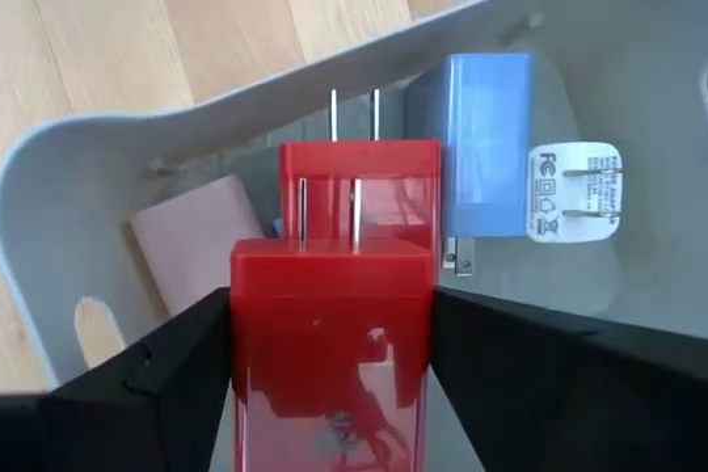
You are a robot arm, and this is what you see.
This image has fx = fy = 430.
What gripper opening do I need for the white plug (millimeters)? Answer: Roughly 28 millimetres
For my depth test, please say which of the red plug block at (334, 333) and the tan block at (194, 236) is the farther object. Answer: The tan block
